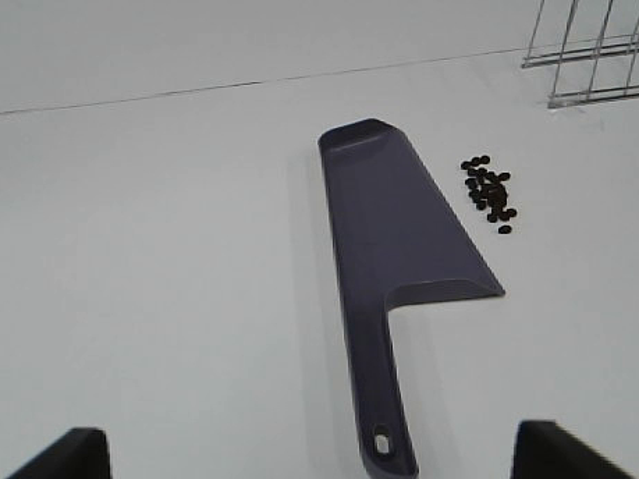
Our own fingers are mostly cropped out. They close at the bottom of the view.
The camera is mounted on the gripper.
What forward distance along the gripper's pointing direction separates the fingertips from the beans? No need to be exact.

406 millimeters

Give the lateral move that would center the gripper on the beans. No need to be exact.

right: 143 millimeters

